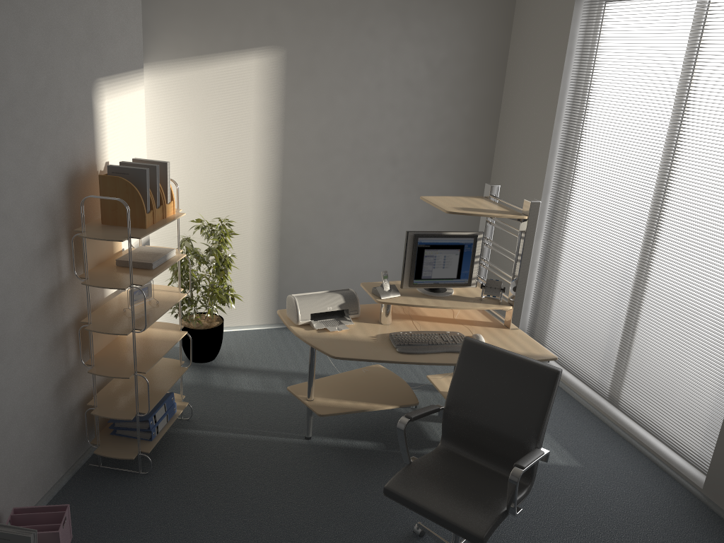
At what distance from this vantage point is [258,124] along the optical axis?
4.91m

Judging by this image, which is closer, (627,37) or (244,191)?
(627,37)

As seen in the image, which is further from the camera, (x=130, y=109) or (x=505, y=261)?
(x=505, y=261)

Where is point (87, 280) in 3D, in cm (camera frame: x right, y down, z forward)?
(-139, 4, 318)

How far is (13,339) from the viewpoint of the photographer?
2.86 m

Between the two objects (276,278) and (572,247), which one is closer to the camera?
(572,247)

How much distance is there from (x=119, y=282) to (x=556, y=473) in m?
2.76

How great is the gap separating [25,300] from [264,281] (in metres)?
2.55

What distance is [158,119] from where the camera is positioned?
4.66 m

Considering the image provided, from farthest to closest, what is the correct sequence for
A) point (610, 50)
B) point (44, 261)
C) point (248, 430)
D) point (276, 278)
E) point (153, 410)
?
point (276, 278)
point (610, 50)
point (248, 430)
point (153, 410)
point (44, 261)

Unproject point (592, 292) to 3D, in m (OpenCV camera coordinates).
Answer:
(1.70, 0.15, 4.64)

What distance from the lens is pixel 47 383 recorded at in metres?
3.17

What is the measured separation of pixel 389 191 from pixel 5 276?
333cm

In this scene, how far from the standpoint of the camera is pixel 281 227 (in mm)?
5249

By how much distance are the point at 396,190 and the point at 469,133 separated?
2.71 ft

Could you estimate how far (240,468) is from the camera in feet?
11.9

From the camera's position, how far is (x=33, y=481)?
3.15m

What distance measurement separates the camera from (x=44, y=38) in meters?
2.84

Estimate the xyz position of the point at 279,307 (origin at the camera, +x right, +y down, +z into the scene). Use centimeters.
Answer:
(-72, 31, 549)

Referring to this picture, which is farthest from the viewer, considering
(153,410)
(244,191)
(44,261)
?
(244,191)

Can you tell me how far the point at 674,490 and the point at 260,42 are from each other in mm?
4125

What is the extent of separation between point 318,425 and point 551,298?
2.22 meters

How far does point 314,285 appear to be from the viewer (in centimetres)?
553
